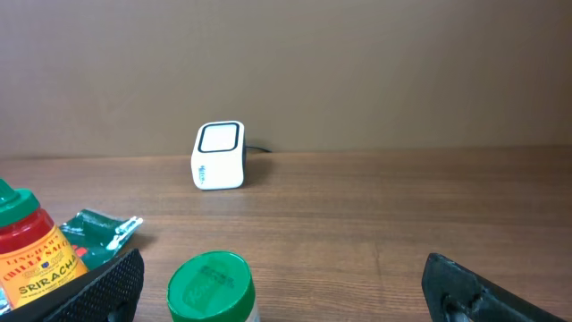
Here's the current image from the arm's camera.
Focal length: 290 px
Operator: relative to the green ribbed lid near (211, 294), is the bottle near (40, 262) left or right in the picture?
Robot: left
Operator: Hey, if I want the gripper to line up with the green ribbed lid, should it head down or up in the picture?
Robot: down
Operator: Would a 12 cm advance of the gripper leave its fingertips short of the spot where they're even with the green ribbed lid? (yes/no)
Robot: no
